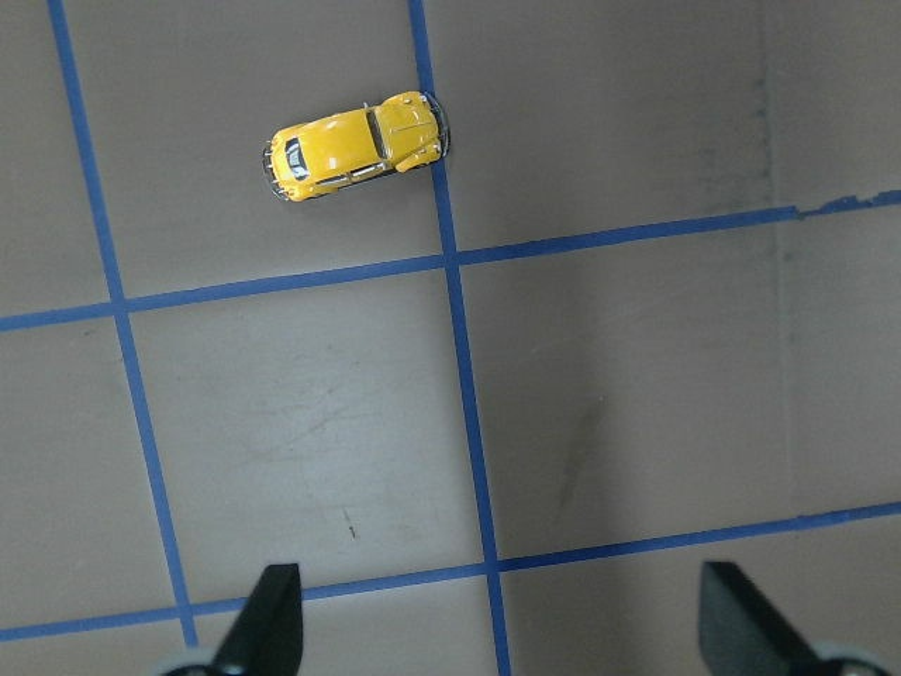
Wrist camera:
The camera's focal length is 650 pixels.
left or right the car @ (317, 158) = left
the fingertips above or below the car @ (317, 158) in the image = below
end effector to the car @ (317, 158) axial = 27.5 centimeters
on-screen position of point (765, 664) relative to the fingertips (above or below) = below
